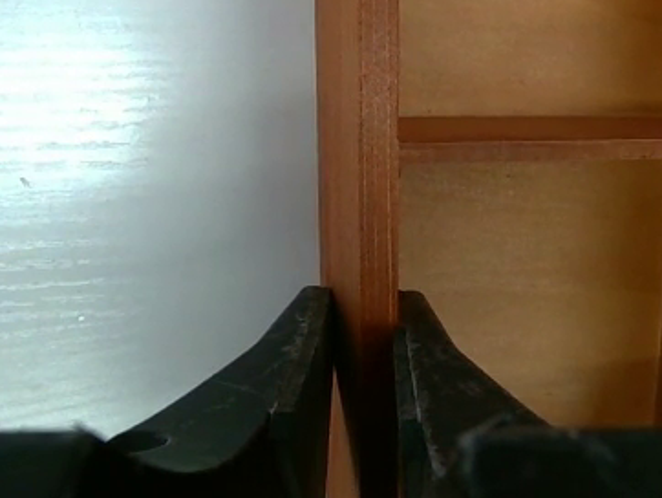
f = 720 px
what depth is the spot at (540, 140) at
about 12.6 centimetres
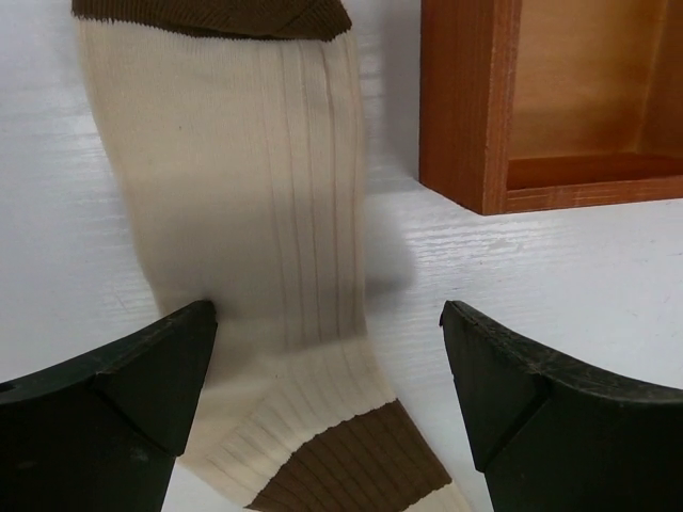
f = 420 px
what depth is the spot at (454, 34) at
about 11.0 centimetres
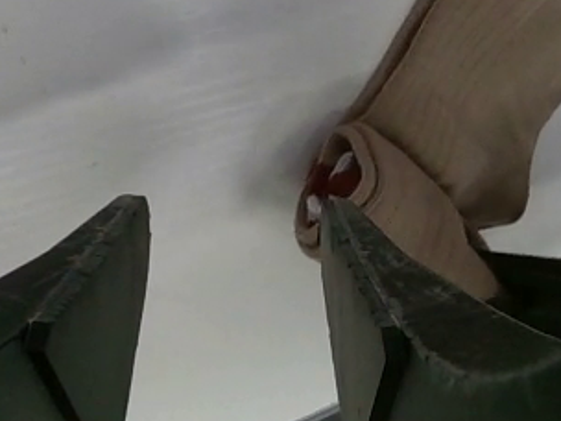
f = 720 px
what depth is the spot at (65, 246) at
about 11.4 centimetres
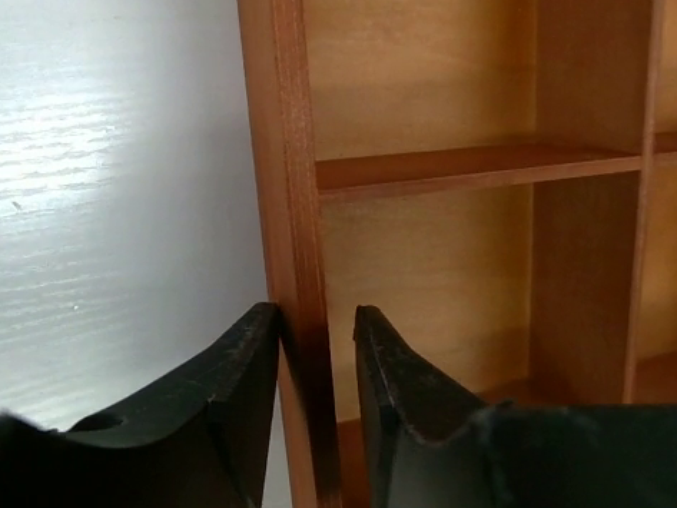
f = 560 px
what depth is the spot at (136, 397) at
about 8.6 centimetres
